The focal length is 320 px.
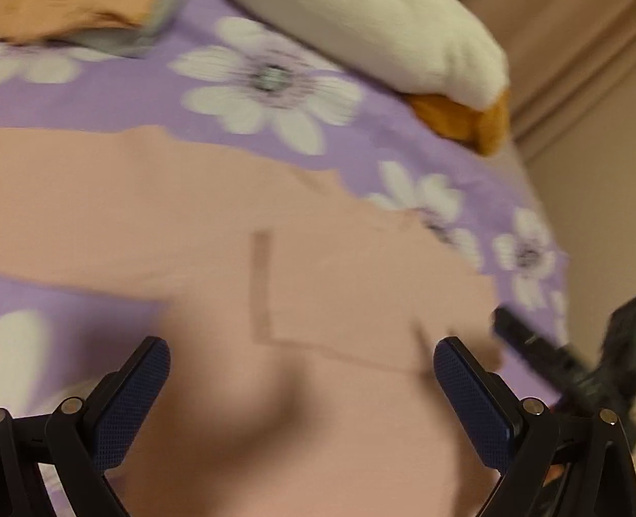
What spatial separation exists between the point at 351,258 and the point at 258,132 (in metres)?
0.165

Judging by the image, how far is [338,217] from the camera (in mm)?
316

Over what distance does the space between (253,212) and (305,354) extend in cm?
12.5

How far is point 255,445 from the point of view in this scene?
17.1cm

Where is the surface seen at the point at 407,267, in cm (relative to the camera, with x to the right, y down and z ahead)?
(9.9, 1.1, 34.1)

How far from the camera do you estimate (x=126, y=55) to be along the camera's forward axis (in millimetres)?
261

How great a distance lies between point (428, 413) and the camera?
0.254 meters

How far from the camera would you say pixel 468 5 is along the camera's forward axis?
2.513 ft

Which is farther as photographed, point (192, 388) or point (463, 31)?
point (463, 31)

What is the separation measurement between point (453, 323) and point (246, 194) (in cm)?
26.8

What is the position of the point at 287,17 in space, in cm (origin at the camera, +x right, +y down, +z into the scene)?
(-3.6, -31.6, 32.5)

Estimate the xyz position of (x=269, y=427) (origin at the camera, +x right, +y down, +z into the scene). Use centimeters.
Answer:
(-3.0, 10.9, 18.2)

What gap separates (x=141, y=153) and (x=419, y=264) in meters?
0.310

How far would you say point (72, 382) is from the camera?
129 millimetres

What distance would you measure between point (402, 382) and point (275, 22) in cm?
45.6

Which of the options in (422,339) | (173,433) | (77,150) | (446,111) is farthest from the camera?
(446,111)

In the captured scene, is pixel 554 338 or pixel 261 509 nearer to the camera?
pixel 261 509

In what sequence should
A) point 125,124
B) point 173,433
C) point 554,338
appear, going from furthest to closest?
point 554,338 → point 125,124 → point 173,433

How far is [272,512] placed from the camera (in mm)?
154

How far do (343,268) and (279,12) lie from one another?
34.1cm

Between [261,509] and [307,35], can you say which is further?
[307,35]

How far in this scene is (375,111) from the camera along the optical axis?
0.401 metres

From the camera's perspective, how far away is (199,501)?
0.135m
